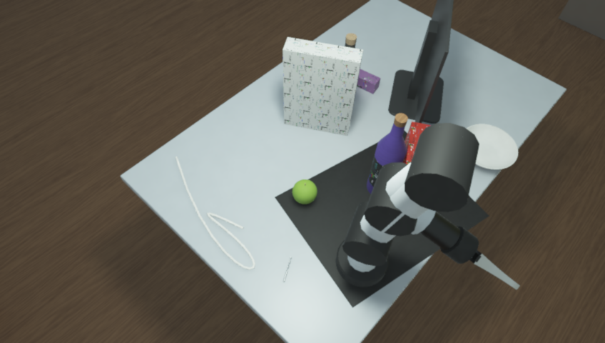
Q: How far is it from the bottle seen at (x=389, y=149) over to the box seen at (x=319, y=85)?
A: About 0.9 feet apart.
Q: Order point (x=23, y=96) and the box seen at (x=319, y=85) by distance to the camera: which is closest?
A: It's the box seen at (x=319, y=85).
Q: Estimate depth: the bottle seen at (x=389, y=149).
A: About 3.6 feet from the camera.
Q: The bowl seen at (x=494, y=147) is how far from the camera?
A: It's roughly 4.5 feet from the lens.
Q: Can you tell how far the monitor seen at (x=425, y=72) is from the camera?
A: It's roughly 4.3 feet from the lens.
